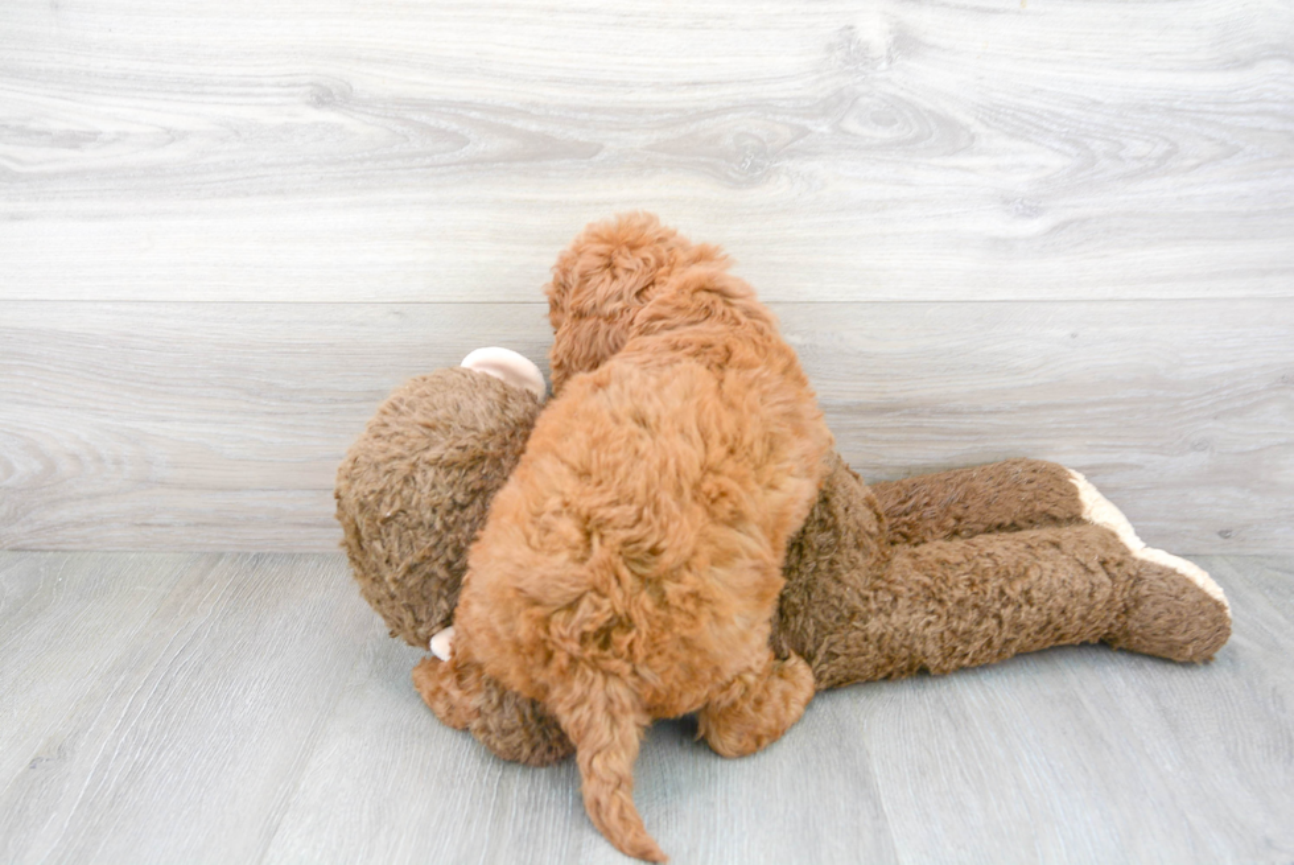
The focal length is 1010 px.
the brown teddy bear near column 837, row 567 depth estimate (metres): 0.549
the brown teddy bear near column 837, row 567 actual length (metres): 0.490
